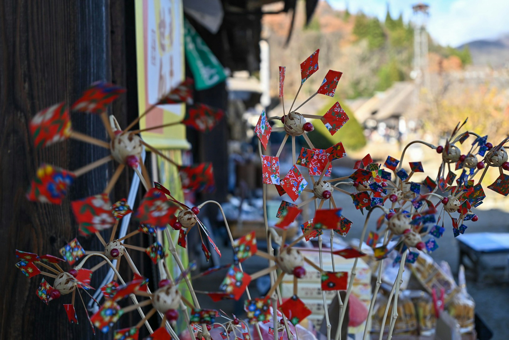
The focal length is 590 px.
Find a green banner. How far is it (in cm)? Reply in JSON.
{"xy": [201, 60], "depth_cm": 314.4}
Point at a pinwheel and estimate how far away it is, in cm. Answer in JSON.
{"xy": [117, 144], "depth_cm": 48.1}
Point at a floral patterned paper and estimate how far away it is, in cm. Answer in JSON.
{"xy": [97, 98], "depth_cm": 46.6}
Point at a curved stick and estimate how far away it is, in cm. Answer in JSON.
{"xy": [121, 280], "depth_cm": 61.8}
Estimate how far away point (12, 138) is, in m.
0.88
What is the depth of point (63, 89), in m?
0.91
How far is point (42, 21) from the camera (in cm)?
89.1
